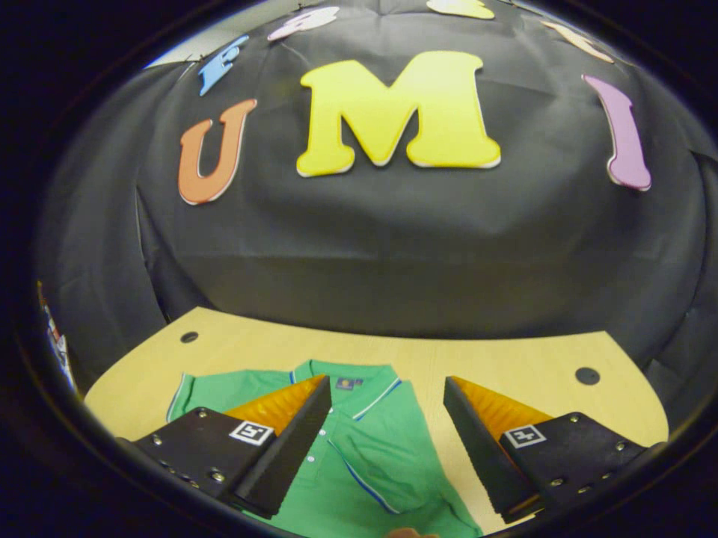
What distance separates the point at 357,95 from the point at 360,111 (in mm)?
48

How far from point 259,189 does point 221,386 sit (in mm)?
451

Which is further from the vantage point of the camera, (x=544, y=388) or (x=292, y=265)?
(x=292, y=265)

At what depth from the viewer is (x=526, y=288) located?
0.365 m

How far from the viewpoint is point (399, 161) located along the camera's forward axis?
36.1 cm

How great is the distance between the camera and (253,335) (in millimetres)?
518

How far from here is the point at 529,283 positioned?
14.16 inches

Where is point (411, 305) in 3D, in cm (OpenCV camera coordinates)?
(9.9, 8.0, 44.4)

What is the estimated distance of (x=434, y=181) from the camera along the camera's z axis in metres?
0.353

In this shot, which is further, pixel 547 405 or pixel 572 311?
pixel 572 311

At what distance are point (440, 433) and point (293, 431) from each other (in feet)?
0.870

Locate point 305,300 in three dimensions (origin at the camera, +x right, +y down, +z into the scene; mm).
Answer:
(-118, 76, 512)

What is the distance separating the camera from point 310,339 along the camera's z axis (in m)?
0.496

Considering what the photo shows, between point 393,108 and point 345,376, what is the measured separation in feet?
1.753

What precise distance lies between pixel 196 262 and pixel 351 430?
648 mm

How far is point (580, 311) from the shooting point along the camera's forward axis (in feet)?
1.128

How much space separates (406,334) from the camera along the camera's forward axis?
475 mm

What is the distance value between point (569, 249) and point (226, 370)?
70.7 centimetres

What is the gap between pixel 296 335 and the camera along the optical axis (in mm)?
514

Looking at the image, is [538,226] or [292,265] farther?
[292,265]

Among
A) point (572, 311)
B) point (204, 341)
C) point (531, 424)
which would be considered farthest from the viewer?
point (204, 341)

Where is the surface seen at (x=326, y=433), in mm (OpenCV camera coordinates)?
(-53, 247, 248)

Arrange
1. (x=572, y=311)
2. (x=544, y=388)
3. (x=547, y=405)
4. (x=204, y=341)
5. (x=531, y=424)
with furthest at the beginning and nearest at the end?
1. (x=204, y=341)
2. (x=572, y=311)
3. (x=544, y=388)
4. (x=547, y=405)
5. (x=531, y=424)
